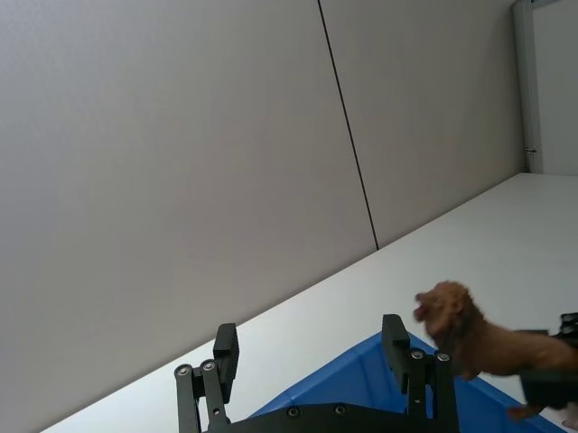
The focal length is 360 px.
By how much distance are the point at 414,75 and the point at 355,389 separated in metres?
0.53

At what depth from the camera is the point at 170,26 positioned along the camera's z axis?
44.0cm

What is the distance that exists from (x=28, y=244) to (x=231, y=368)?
1.204ft

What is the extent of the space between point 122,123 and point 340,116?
1.059 ft

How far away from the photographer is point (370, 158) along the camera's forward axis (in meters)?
0.61

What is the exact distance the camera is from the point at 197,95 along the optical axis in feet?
1.52

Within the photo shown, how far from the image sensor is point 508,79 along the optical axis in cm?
73.9

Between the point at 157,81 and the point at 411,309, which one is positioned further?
the point at 411,309

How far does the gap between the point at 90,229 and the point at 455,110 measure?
0.66 m

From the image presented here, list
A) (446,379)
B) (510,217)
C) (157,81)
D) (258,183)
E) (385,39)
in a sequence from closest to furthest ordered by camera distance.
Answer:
(446,379) < (157,81) < (258,183) < (385,39) < (510,217)

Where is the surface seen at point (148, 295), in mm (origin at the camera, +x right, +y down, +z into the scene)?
(-187, 111, 468)

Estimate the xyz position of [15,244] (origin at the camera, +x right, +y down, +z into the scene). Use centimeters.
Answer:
(-30.4, 3.6, 39.0)

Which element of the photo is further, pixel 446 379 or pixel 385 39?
pixel 385 39

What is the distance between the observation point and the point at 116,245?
44.0 centimetres

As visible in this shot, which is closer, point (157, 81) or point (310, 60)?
point (157, 81)

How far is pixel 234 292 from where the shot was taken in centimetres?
52.8

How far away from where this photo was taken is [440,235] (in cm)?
64.4

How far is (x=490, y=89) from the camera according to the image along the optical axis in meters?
0.72

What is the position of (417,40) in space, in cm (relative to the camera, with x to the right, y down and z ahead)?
(22.2, -29.9, 61.8)

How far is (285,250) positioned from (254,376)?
0.19 m

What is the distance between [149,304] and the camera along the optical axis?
1.542 ft

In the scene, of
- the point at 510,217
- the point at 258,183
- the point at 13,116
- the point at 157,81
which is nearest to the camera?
the point at 13,116

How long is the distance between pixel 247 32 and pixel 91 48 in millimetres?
197
